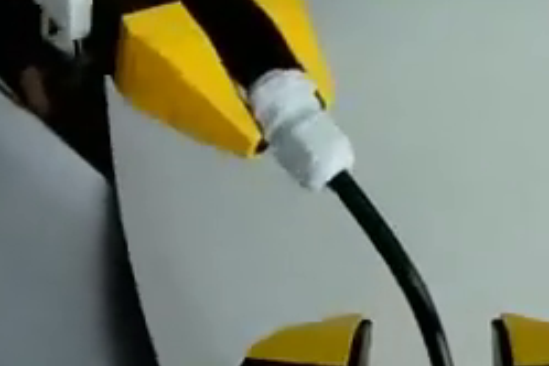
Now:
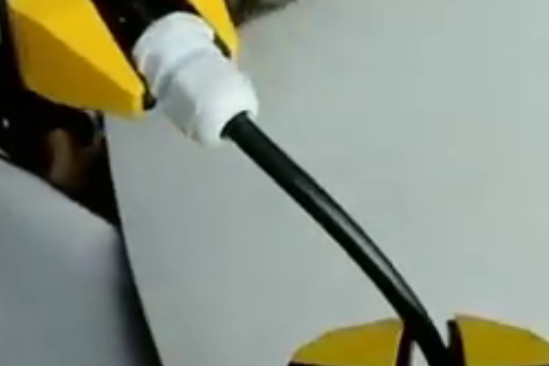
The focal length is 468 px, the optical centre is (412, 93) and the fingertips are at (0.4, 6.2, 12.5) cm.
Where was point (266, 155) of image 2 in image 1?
[360, 206]
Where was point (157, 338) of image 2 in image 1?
[143, 297]
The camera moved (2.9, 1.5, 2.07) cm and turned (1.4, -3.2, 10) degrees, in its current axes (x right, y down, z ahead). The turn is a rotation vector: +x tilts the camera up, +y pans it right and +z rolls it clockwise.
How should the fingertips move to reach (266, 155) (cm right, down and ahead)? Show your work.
Same point in image 1: (360, 206)
Lens distortion: small
With the camera's turn undone = (360, 206) rotated by (-1.4, 3.2, -10) degrees = (407, 223)
Disparity in x = 407 - 266 = 141 px
Pixels from centre = 407 - 412 = -5 px
Depth = (focal length * move right - pixels from centre * move ahead) / disparity = (468 * 2.9 - (-5) * 2.07) / 141 = (1357.2 - (-10.35)) / 141 = 1367.55 / 141 = 9.7 cm
Right of the camera: about -3.2 cm
Down from the camera: about 1.3 cm
Offset = (right, down, depth) - fingertips = (-3.2, 1.3, 9.7) - (0.4, 6.2, 12.5) = (-3.6, -4.9, -2.8) cm
Would closing now pinch that exact spot? no
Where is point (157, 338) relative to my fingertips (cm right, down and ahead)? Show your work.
Same point in image 1: (143, 297)
Lens distortion: too large to triangulate
Depth by eye: about 25.1 cm
Right of the camera: about -17.3 cm
Down from the camera: about 16.6 cm
Offset = (right, down, depth) - fingertips = (-17.3, 16.6, 25.1) - (0.4, 6.2, 12.5) = (-17.7, 10.4, 12.6) cm
Would closing now pinch that exact spot? no
